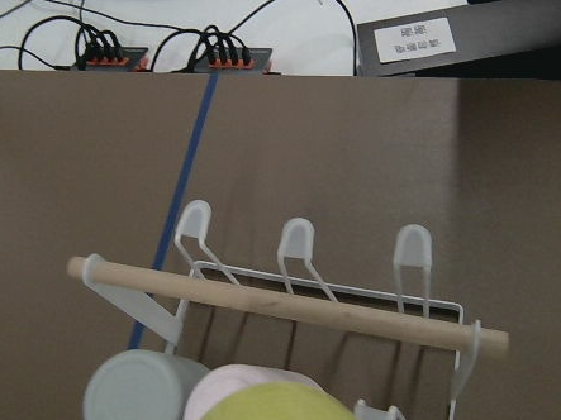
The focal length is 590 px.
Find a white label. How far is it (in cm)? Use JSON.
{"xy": [417, 39], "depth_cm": 64.3}
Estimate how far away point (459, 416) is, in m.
0.432
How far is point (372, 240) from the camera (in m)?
0.508
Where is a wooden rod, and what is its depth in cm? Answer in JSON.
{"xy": [352, 318], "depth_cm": 30.3}
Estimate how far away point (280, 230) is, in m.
0.530
